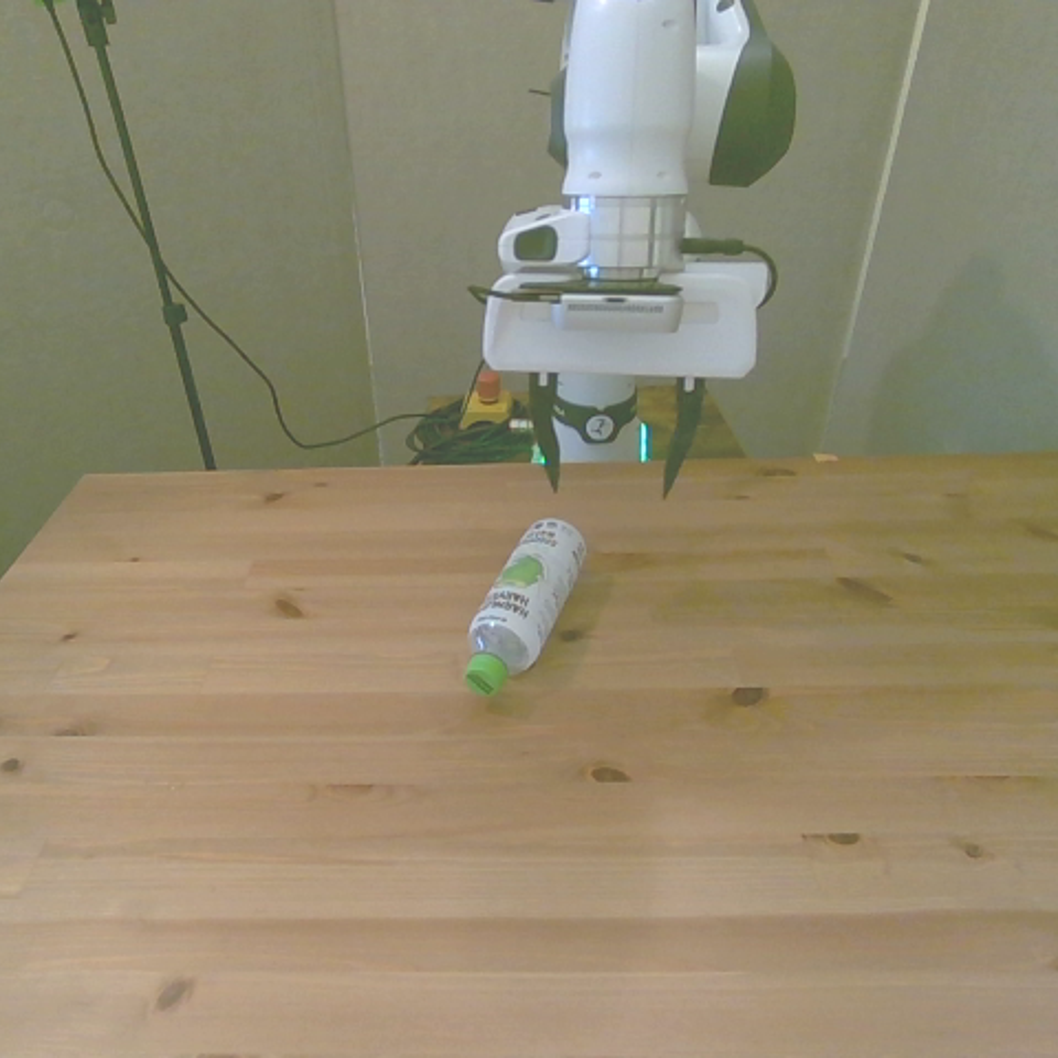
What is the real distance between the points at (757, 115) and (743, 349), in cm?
16.3
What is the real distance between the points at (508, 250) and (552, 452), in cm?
15.5
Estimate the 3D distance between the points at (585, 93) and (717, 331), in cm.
17.7
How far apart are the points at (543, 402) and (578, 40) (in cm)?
23.7
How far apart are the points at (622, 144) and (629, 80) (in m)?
0.04
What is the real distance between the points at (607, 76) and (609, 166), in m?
0.05
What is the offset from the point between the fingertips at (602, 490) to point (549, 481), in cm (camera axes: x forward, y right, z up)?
-0.5, -4.2, 0.7
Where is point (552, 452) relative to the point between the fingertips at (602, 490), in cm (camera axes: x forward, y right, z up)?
-1.4, -4.1, 2.8
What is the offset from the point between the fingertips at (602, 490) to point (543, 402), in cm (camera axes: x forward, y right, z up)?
-2.8, -4.9, 6.5
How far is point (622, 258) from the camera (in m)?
0.57
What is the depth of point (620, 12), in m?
0.52
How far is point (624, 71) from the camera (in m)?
0.52
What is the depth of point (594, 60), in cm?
52.9
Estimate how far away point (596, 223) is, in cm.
56.2
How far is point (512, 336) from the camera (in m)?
0.63
